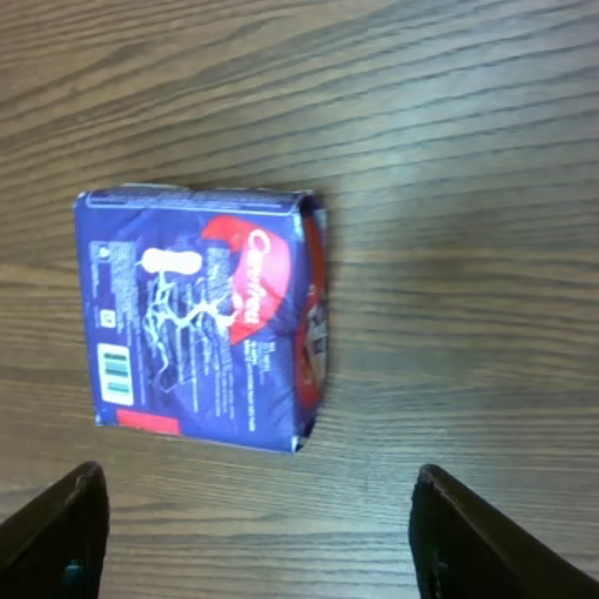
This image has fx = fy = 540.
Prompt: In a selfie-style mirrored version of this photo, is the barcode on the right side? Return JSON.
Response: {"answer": "yes"}

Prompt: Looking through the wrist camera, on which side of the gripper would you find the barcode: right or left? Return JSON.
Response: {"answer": "left"}

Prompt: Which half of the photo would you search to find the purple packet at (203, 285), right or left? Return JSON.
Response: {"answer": "left"}

